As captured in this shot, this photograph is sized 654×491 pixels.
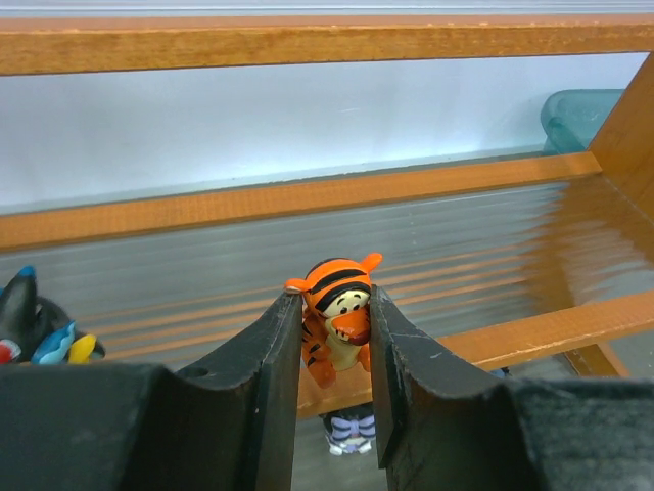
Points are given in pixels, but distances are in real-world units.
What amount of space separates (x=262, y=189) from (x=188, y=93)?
250mm

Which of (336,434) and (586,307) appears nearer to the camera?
(586,307)

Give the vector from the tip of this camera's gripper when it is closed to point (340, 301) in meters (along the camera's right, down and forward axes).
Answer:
(0.002, -0.002, -0.023)

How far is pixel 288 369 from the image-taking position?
10.0 centimetres

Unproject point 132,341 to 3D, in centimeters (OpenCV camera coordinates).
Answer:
(-9.4, 4.5, 18.7)

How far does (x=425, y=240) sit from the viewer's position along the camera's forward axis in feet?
0.822

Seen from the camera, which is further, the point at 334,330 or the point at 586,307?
the point at 586,307

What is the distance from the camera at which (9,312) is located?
12.8cm

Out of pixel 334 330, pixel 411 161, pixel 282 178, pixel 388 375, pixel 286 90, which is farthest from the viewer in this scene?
pixel 411 161

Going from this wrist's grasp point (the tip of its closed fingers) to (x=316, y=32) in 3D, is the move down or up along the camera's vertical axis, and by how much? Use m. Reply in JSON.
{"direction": "up", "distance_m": 0.070}

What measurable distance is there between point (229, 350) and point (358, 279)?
5.4cm

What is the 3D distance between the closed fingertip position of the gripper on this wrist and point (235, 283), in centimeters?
8.4

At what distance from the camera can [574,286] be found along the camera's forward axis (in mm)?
235

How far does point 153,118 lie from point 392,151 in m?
0.314

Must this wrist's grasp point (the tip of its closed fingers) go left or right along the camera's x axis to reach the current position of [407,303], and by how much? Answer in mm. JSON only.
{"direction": "right", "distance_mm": 40}

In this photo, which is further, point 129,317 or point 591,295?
point 591,295

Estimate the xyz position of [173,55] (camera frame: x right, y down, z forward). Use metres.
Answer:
(-0.036, -0.043, 0.090)

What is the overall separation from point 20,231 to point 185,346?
0.121 meters

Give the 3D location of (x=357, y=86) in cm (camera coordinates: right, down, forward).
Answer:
(3.0, -19.4, 48.4)

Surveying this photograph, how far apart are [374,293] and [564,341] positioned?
126 millimetres

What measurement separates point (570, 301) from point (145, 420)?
0.247 meters

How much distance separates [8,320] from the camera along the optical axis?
12.8 cm

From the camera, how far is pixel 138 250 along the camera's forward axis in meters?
0.226

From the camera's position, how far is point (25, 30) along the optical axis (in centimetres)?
8.1

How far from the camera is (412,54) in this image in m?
0.105

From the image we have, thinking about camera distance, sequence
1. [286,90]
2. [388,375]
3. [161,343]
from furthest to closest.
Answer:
[286,90] > [161,343] > [388,375]

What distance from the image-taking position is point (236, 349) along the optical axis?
88 millimetres
